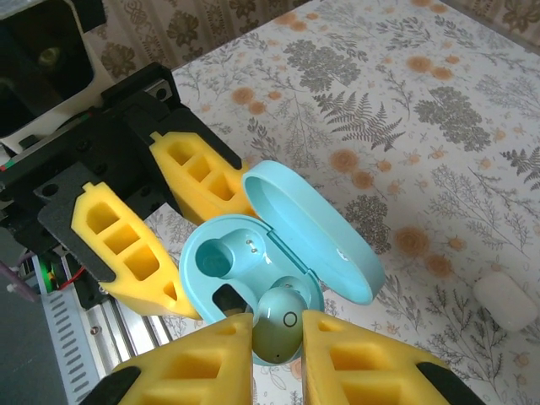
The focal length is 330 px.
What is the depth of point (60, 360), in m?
0.395
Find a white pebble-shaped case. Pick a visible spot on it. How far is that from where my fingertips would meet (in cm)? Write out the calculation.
Where the fingertips would meet: pixel (276, 327), depth ~ 9.3 cm
White pebble-shaped case: pixel (504, 302), depth ~ 35.3 cm
Forward = object depth - fingertip depth = 35.3 - 9.3 = 26.0 cm
Right of the fingertips ~ 25.1 cm
Down from the fingertips ~ 7.3 cm
Total distance = sqrt(forward**2 + right**2 + down**2) = sqrt(26.0**2 + 25.1**2 + 7.3**2) = 36.9 cm
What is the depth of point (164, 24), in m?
0.627
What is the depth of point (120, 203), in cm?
12.5
